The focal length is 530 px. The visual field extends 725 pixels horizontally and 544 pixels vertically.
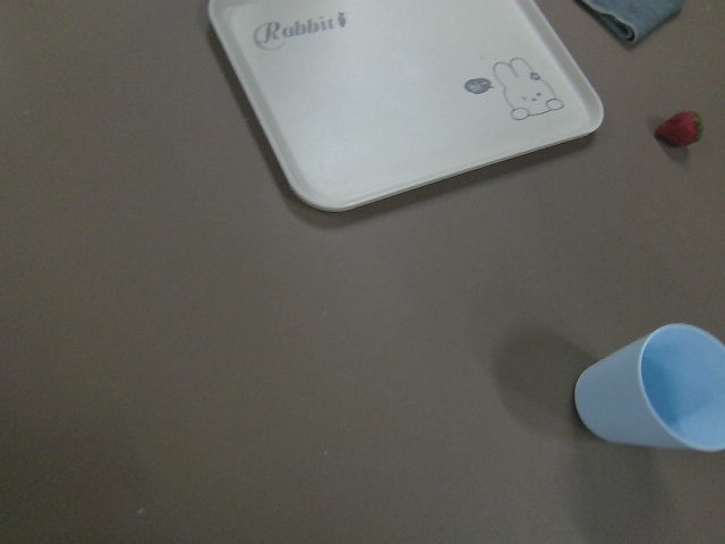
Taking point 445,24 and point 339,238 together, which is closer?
point 339,238

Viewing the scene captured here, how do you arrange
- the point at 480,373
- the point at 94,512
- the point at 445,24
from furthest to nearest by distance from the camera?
the point at 445,24 → the point at 480,373 → the point at 94,512

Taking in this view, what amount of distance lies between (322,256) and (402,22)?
0.809ft

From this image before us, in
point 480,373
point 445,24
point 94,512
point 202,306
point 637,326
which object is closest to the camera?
point 94,512

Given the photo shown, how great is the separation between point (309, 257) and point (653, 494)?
29.4 cm

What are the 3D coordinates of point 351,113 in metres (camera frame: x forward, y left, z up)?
(0.427, 0.009, 0.131)

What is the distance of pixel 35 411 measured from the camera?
301 mm

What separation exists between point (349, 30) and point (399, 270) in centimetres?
22.5

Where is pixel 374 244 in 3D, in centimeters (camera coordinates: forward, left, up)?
(38.9, -0.8, 2.3)

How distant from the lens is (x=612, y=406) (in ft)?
1.099

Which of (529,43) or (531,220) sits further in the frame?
(529,43)

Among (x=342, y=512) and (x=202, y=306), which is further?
(x=202, y=306)

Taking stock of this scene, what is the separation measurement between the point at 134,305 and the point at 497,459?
0.258m

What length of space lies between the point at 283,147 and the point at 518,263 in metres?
0.202

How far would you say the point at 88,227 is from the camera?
346mm

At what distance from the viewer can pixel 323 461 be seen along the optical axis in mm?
327

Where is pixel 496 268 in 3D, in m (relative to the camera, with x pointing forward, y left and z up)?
(0.406, -0.103, 0.005)

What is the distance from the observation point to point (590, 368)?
14.60 inches

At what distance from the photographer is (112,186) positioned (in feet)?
1.180

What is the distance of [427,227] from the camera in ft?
1.330

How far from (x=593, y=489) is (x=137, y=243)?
0.350 metres

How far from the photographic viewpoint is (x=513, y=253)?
41.5 centimetres

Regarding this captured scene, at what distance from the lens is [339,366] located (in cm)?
35.0
